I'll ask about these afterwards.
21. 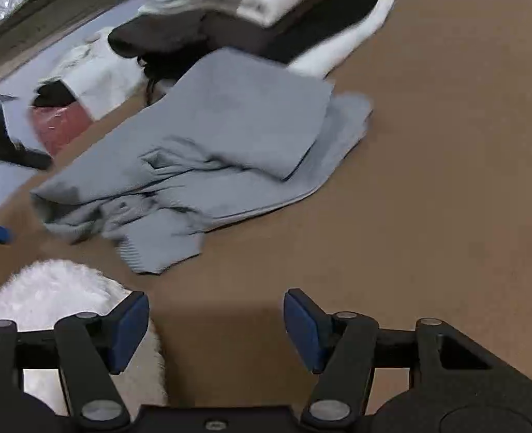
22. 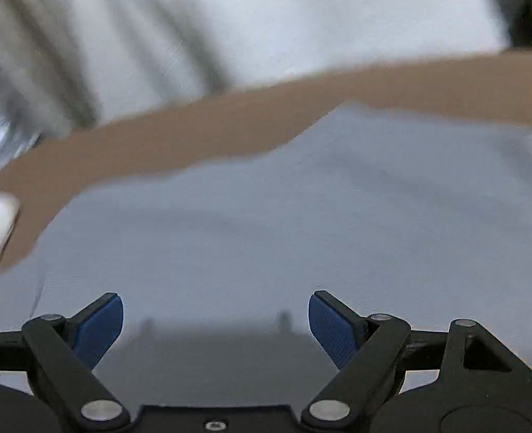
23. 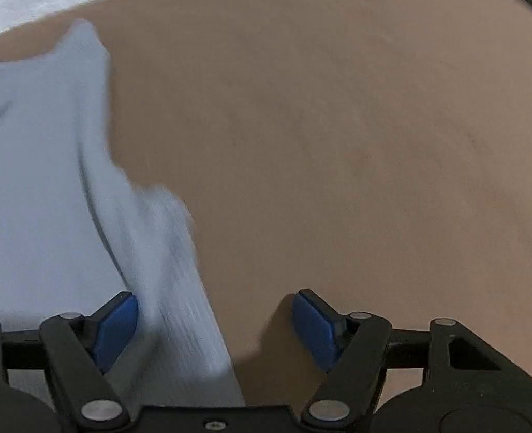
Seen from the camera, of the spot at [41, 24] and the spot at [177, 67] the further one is the spot at [41, 24].
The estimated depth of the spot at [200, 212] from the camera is 18.8 centimetres.
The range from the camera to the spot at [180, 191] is 19.7 centimetres.
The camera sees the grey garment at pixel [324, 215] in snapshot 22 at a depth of 25.1 centimetres.
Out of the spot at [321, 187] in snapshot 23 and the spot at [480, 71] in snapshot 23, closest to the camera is the spot at [321, 187] in snapshot 23.
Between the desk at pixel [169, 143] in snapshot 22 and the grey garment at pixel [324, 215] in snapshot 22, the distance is 22.8 centimetres.
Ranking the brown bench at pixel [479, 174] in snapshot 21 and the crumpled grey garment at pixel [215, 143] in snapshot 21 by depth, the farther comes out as the crumpled grey garment.
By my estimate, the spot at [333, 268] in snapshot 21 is 27.4 centimetres from the camera.
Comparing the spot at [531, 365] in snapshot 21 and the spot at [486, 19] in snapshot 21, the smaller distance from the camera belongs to the spot at [531, 365] in snapshot 21.
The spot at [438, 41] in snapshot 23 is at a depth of 29.2 centimetres.
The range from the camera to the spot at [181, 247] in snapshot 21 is 33.3 centimetres.
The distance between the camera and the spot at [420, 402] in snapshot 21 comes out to 5.9 centimetres.
